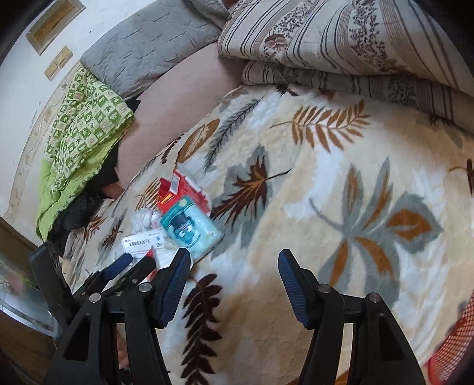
Width of the teal snack bag at pixel (185, 222) please.
The teal snack bag at pixel (185, 222) measures 5.1 cm across.

Is the teal snack bag at pixel (185, 222) nearer the camera than the green patterned cloth at pixel (92, 118), or is it the reverse?
Between the teal snack bag at pixel (185, 222) and the green patterned cloth at pixel (92, 118), the one that comes first in depth is the teal snack bag.

